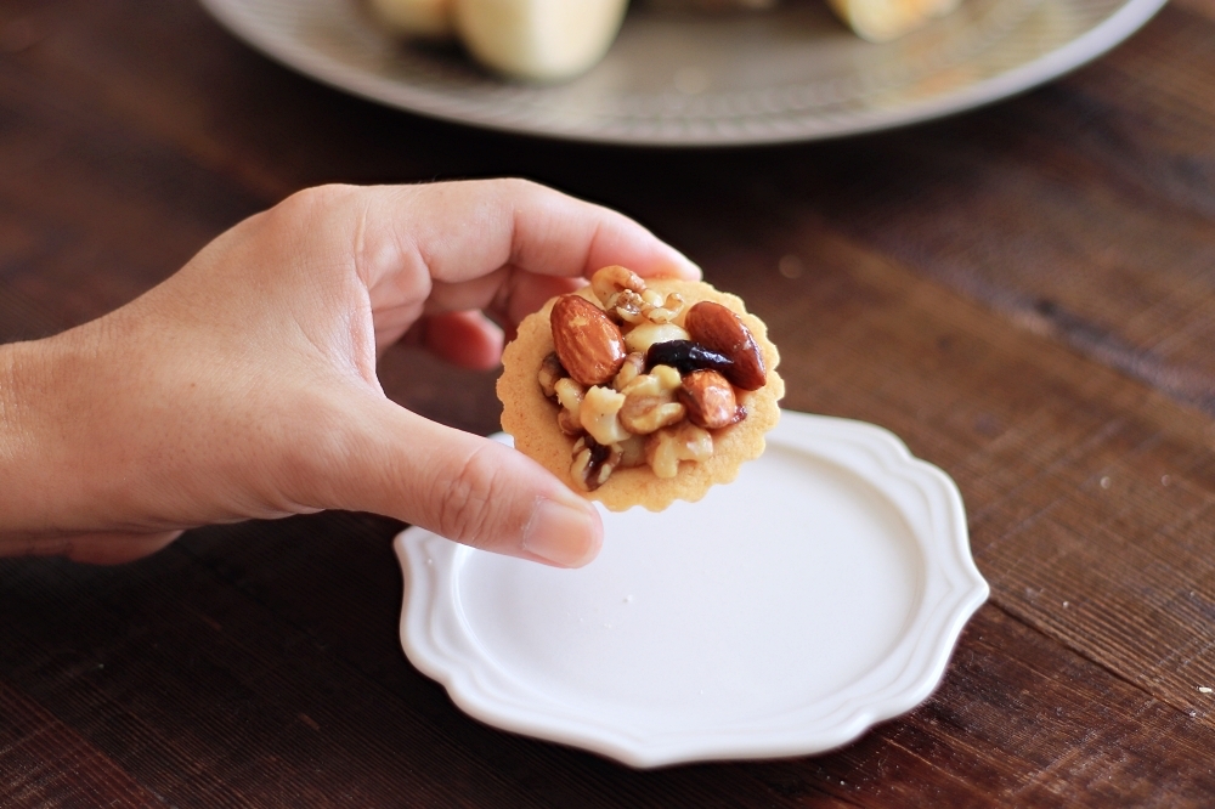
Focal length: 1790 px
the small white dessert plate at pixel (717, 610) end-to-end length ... 13 centimeters.
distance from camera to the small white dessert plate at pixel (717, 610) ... 42 centimeters.
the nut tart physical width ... 6 centimeters.
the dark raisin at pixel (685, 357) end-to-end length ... 2 centimeters.
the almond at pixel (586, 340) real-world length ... 2 centimeters.
